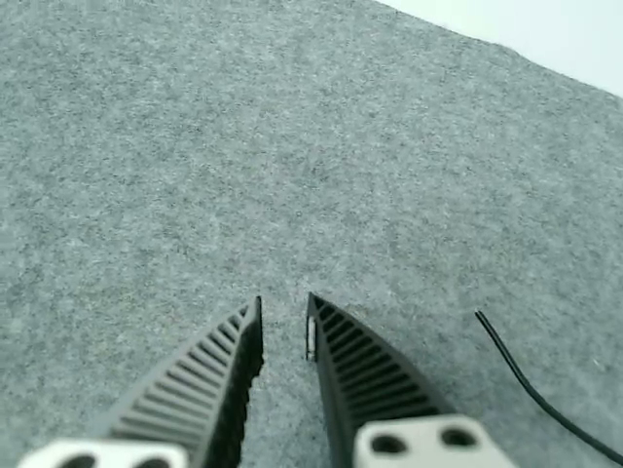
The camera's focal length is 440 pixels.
Query: What's the distance from my viewpoint to point (371,377)?
1: 23.0 cm 2: 14.6 cm 3: 9.3 cm
Result: 3
Query: Which one is deeper in the image, point (582,224) or point (248,30)?
1: point (248,30) 2: point (582,224)
Result: 1
Query: How far from the camera would you say point (218,298) is?
1: 68.3 cm 2: 38.4 cm 3: 21.6 cm 4: 121.4 cm
Result: 3
Query: Tell me how far into the scene point (23,87) sits, measured from the camera.
1: 27.4 cm 2: 13.1 cm 3: 57.5 cm
Result: 1
Query: How far away from the viewer does point (605,288) sit?
1: 24.1 cm 2: 13.7 cm
Result: 1
Query: If I'm looking through this camera, how far away is point (116,142)?
1: 13.1 cm 2: 25.9 cm 3: 102.0 cm 4: 51.4 cm
Result: 2
Query: What's the straight distance from point (23,87) over to point (582,224)?
1: 35.2 cm 2: 51.6 cm 3: 75.7 cm
Result: 1
Query: I'd like to know the distance between point (218,298) and point (248,30).
1: 10.6 cm 2: 29.9 cm 3: 21.2 cm 4: 15.0 cm
Result: 3
